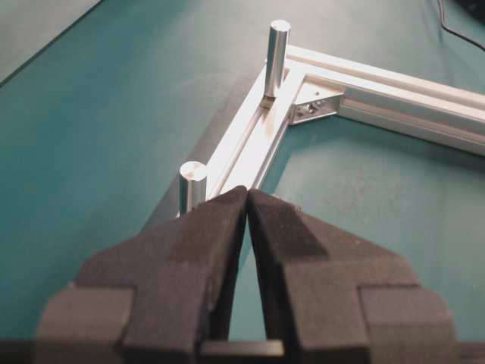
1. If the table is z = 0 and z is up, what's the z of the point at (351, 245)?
17.2 cm
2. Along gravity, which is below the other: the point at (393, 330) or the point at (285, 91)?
The point at (285, 91)
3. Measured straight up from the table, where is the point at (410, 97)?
3.1 cm
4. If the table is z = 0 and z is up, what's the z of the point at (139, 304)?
17.7 cm
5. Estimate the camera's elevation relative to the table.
23.3 cm
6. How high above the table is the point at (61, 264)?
0.0 cm
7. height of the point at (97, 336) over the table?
17.8 cm
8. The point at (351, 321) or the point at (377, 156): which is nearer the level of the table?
The point at (377, 156)
